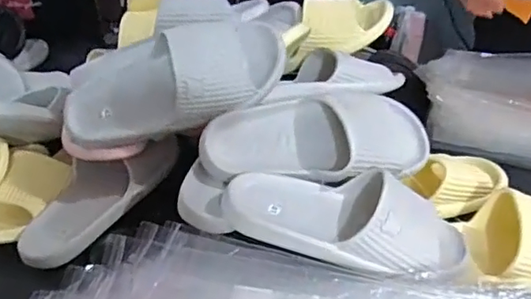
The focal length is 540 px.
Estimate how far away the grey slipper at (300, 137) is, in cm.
62.3
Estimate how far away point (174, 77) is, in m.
0.61
